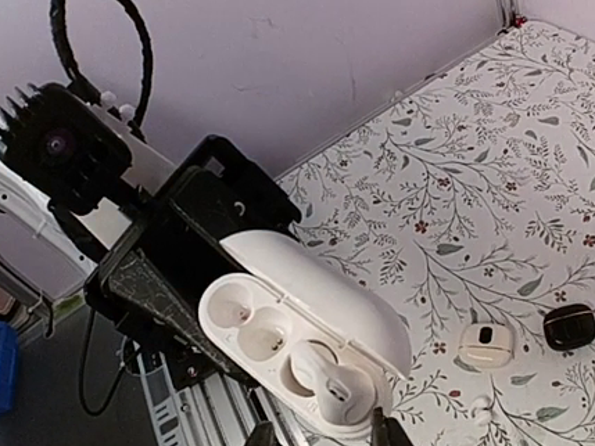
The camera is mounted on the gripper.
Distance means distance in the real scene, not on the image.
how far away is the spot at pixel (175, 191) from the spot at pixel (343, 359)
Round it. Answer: 11 cm
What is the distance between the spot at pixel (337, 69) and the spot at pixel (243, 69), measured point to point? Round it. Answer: 16 cm
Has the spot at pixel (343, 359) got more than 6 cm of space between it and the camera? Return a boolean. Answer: true
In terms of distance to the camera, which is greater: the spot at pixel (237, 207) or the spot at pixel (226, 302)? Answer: the spot at pixel (237, 207)
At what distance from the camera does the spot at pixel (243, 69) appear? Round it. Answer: 69 cm
